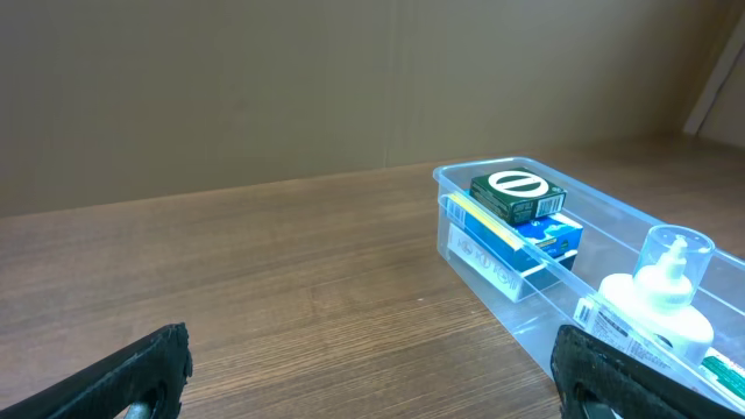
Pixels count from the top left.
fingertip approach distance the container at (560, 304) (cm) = 13.4
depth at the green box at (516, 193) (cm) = 35.0
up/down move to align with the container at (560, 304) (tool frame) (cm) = down 10.0
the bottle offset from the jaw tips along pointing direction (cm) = 10.5
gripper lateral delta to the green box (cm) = right 13.3
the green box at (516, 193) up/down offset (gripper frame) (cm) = down 6.8
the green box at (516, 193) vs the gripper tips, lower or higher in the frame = higher
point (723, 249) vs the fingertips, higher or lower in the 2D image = higher
